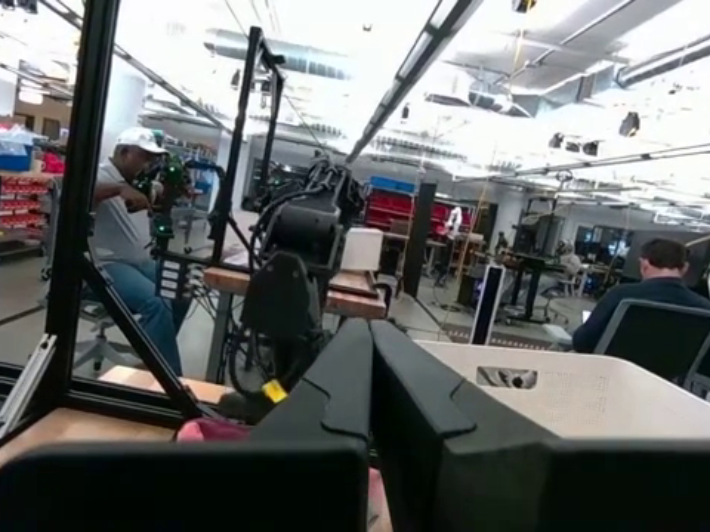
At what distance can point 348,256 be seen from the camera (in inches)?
101.49

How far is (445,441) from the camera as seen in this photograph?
0.06 m

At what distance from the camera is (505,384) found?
63.7cm

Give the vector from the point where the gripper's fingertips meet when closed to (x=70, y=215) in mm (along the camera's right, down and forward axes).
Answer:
(-432, -95, 579)

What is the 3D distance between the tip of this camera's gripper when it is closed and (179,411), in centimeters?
78.6

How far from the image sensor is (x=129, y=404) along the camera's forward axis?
0.79 metres

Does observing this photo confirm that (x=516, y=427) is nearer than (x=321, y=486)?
No

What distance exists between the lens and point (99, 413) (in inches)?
30.44

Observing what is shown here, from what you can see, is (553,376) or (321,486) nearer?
(321,486)

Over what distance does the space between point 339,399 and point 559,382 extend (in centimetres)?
64.3

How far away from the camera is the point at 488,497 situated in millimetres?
48

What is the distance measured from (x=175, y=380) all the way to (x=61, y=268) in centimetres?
25.4

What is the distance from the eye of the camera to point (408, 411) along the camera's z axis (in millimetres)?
71

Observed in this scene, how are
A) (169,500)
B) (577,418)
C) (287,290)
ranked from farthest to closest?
(577,418)
(287,290)
(169,500)

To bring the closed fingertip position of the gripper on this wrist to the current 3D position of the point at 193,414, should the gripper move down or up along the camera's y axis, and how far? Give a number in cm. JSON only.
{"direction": "down", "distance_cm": 22.9}

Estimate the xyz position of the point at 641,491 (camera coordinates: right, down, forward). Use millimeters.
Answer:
(21, 16, 36)

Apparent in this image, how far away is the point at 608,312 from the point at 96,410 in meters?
2.25

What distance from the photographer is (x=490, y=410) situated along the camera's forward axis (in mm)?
67

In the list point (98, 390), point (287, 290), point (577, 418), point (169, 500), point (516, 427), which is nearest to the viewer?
point (169, 500)

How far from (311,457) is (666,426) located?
63.4cm

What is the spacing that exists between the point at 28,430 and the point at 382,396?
2.627 feet

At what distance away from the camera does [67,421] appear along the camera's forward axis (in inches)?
28.59

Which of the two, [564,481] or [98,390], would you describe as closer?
[564,481]

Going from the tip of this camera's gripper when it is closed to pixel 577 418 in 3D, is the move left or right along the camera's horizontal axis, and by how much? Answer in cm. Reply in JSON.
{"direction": "right", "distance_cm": 28.3}

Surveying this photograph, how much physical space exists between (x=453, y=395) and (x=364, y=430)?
0.052 feet

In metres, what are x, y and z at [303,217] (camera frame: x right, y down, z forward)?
(-0.055, -0.051, 0.507)

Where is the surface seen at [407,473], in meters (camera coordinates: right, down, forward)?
(0.008, 0.032, 0.073)
